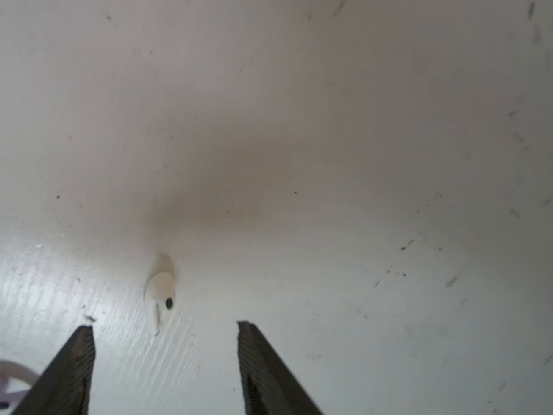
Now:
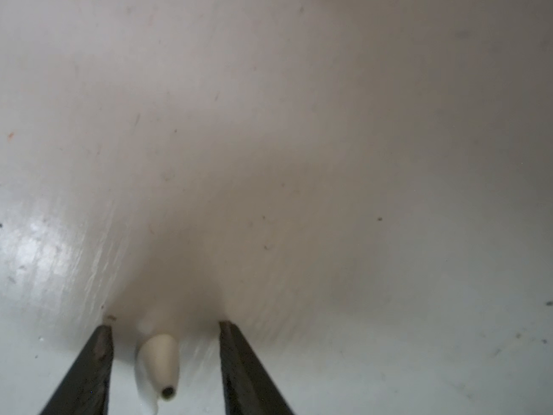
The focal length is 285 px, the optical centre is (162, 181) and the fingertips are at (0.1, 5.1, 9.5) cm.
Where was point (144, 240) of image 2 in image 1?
[151, 207]
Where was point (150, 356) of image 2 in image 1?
[157, 284]
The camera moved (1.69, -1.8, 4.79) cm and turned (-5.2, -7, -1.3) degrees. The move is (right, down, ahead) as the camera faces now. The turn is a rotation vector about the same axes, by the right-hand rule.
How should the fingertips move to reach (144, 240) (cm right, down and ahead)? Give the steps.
Match in image 1: (151, 207)
Lens distortion: small
Without the rotation = (151, 207) rotated by (5.2, 7, 1.3) degrees = (186, 181)
Shift in y = 181 − 240 = -59 px
Pixels from centre = 181 − 181 = 0 px
Depth = (focal length × move down − pixels from centre × move ahead) ÷ shift = (285 × (-1.8) − 0 × 4.79) ÷ (-59) = (-513 − 0) ÷ (-59) = -513 ÷ (-59) = 8.7 cm
Right of the camera = (x − centre x) × depth ÷ focal length = (144 − 162) × 8.7 ÷ 285 = -0.5 cm
Down from the camera = (y − centre y) × depth ÷ focal length = (240 − 181) × 8.7 ÷ 285 = 1.8 cm
From the fingertips = (right, down, depth) − fingertips = (-0.5, 1.8, 8.7) − (0.1, 5.1, 9.5) = (-0.6, -3.3, -0.8) cm
Is that point where the fingertips would close? no
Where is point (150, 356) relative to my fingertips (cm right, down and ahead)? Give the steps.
Match in image 1: (157, 284)
Lens distortion: small
Without the rotation = (157, 284) rotated by (5.2, 7, 1.3) degrees = (190, 256)
Shift in y = 256 − 356 = -100 px
Pixels from centre = 256 − 181 = 75 px
Depth = (focal length × move down − pixels from centre × move ahead) ÷ shift = (285 × (-1.8) − 75 × 4.79) ÷ (-100) = (-513 − 359.25) ÷ (-100) = -872.25 ÷ (-100) = 8.7 cm
Right of the camera ≈ -0.4 cm
Down from the camera ≈ 5.0 cm
From the fingertips = (right, down, depth) − fingertips = (-0.4, 5.0, 8.7) − (0.1, 5.1, 9.5) = (-0.5, -0.1, -0.8) cm
Is that point where the fingertips would close? yes
